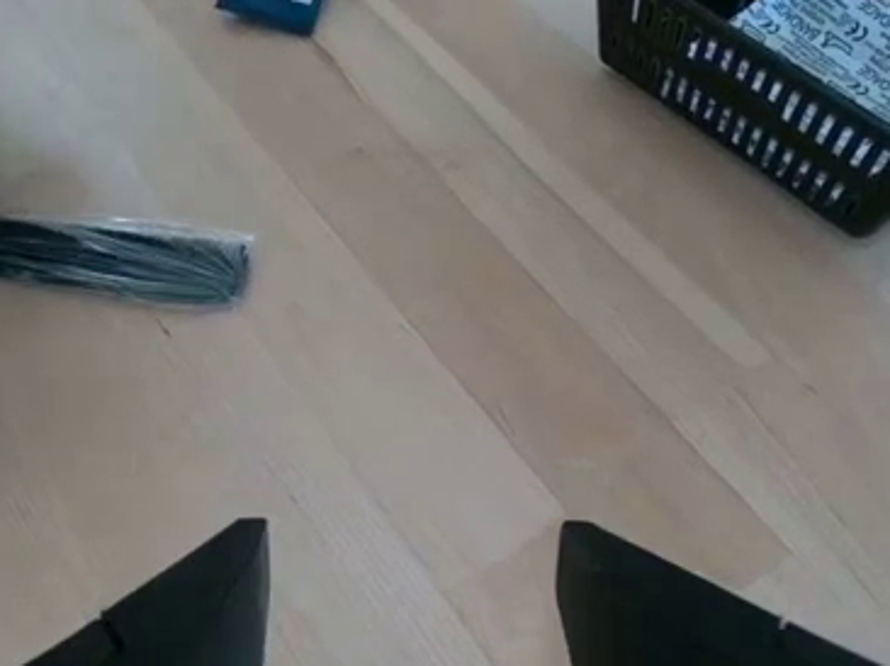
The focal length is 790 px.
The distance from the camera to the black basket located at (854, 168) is 26 cm.
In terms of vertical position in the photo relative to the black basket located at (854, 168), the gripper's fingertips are further down.
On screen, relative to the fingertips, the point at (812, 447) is higher.
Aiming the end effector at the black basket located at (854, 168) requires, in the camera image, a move up.
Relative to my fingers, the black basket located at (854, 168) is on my right.
